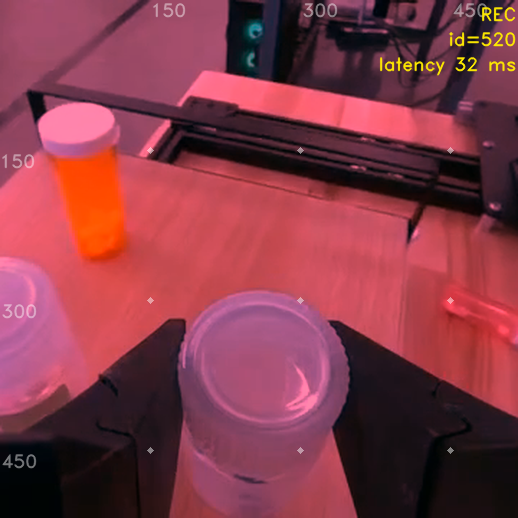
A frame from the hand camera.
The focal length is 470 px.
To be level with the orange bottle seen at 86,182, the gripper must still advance 7.8 cm.
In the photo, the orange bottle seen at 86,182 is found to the left of the gripper.
